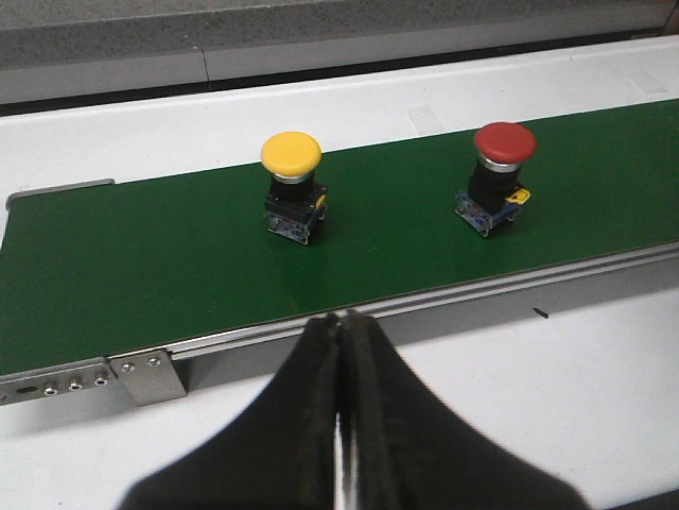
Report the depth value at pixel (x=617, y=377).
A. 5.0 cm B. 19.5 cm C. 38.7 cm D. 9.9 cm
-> C.
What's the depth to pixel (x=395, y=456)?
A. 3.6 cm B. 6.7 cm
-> B.
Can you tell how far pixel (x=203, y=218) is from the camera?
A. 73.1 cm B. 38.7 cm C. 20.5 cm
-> B.
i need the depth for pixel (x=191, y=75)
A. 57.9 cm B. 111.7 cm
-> A.
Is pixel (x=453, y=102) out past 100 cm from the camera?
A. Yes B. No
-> B.
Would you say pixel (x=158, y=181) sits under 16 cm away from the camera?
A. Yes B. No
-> B.
